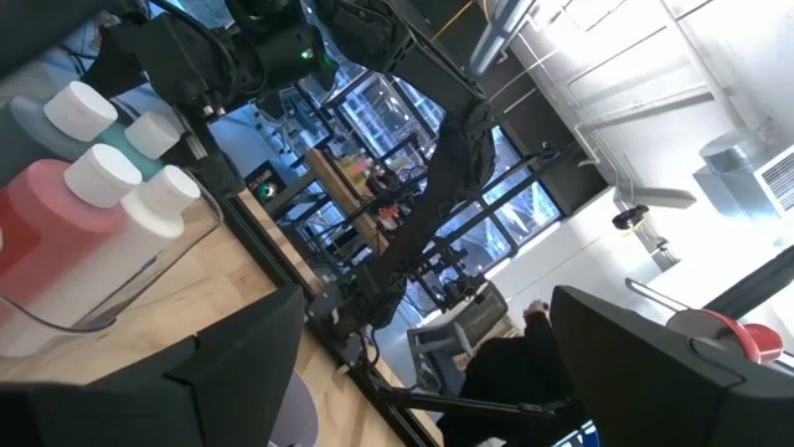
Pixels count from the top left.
[request] Is less or more of the bottle near (51, 129) found on the photo's left half than on its right half?
[reply] more
[request] Want the bottle near (51, 129) farther from the image centre? Push it from which side, left or right?
[reply] right
[request] Would a gripper starting at the left edge of the image have less or more risk of hitting the white cap near (78, 111) than one at the right edge?
[reply] more
[request] If I poke the white cap near (78, 111) on its right side, will it slide toward the centre of the photo?
[reply] no
